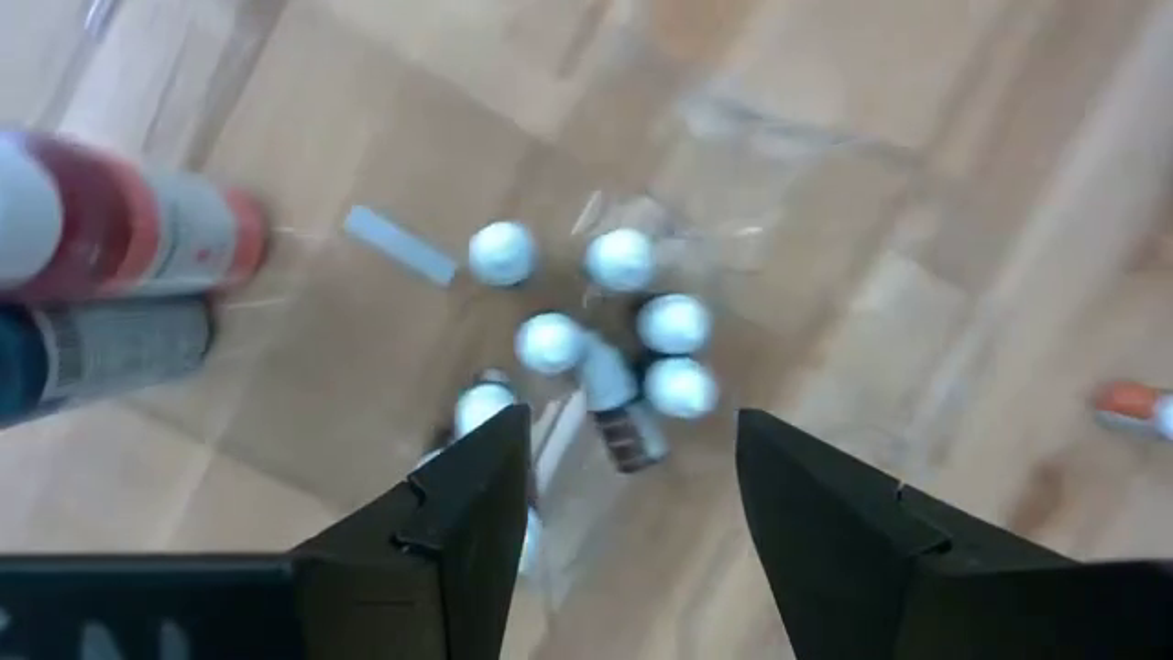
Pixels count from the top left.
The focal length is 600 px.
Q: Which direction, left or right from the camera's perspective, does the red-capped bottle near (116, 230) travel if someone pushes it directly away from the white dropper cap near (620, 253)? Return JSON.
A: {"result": "left"}
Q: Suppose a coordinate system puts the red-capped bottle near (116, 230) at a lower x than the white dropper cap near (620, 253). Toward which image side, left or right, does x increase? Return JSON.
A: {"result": "right"}
